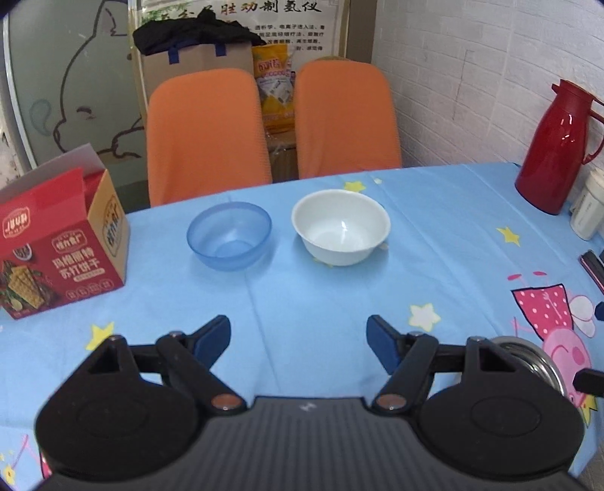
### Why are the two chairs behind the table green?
The two chairs are actually orange, not green.

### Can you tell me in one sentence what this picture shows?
A black robotic gripper reaches over a table with a patterned cloth, where bowls, a cardboard box and a jug are set out in front of two chairs.

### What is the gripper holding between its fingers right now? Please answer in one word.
Nothing

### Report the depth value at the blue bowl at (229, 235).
36.4 cm

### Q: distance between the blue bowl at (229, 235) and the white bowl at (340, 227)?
14.9 cm

